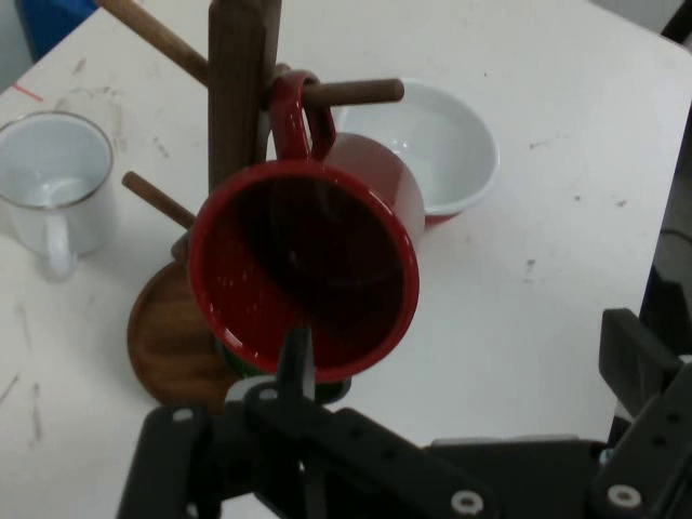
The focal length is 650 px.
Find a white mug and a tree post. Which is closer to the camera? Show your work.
White mug: at (55, 180), depth ≈ 53.3 cm
Tree post: at (238, 98), depth ≈ 26.9 cm
Depths: 26.9 < 53.3
Closer to the camera: tree post
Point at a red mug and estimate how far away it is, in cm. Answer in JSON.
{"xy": [307, 277], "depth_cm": 36.1}
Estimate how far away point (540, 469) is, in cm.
11.1
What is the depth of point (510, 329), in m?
0.568
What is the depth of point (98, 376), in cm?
47.3
